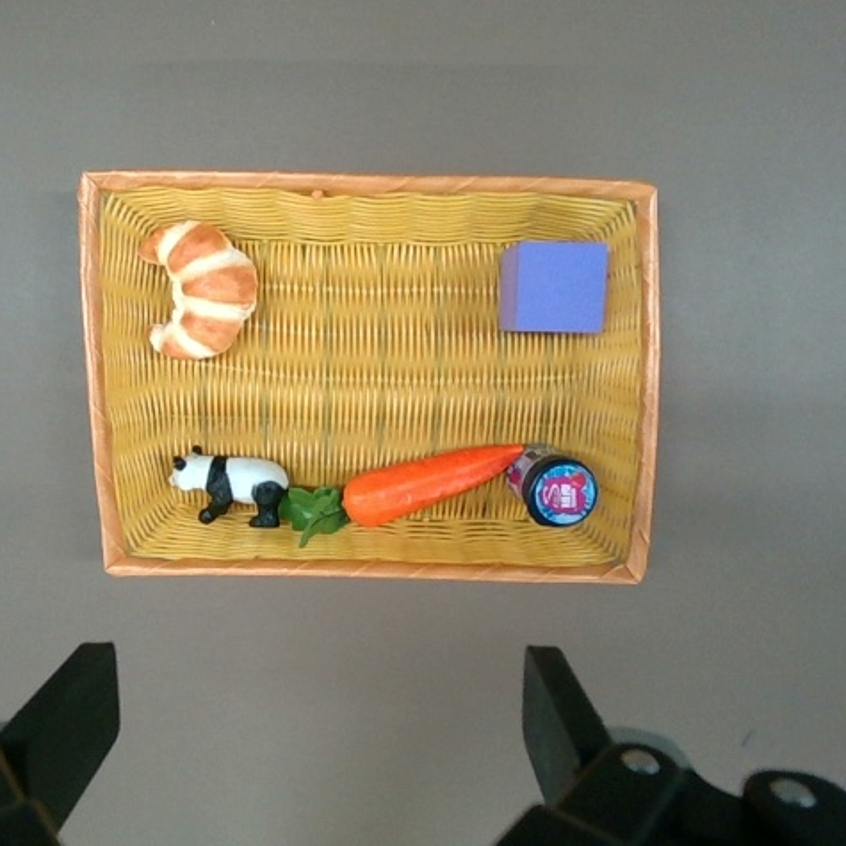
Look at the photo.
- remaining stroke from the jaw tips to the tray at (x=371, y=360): 38.3 cm.
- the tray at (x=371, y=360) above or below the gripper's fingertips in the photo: Above.
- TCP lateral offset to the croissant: Left 9.6 cm.
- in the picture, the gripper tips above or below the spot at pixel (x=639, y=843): Above.
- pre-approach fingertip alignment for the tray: Right 1.6 cm, up 8.0 cm.
